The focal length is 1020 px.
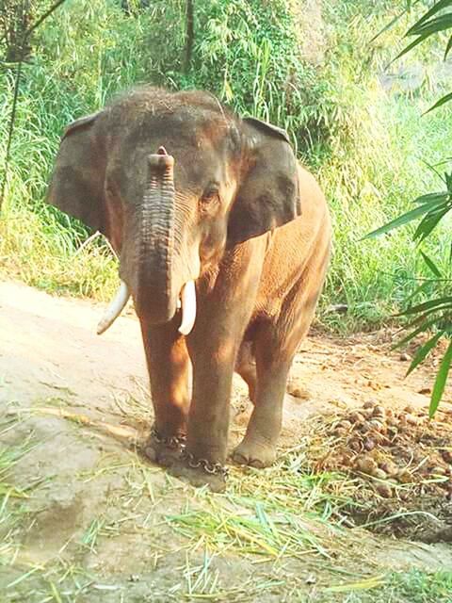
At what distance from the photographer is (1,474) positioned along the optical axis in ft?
13.6

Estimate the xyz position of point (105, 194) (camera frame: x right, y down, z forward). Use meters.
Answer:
(-0.50, -0.44, 4.20)

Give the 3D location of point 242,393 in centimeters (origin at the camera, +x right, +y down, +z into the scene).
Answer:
(11, 62, 691)

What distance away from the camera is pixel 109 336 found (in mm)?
7426

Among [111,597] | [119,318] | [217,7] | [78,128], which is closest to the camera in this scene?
[111,597]

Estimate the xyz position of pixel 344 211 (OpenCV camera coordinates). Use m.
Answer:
(1.30, -0.99, 11.20)

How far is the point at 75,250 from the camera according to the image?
9.85m

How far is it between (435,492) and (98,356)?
92.4 inches

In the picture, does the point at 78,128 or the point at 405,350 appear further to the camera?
the point at 405,350

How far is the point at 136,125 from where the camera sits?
13.3ft

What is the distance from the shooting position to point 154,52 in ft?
36.5

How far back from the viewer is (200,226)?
4133mm

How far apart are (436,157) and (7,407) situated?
9380mm

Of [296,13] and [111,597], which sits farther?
[296,13]

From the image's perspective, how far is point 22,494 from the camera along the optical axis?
398cm

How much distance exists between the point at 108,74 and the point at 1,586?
8648mm

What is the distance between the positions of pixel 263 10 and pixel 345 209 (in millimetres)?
2406

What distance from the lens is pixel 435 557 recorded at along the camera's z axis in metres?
4.42

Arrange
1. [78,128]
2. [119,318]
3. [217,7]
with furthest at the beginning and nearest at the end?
[217,7] → [119,318] → [78,128]

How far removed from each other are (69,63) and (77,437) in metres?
7.50

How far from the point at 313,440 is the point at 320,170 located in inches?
237

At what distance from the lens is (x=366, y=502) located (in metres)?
4.96

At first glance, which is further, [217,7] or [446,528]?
[217,7]
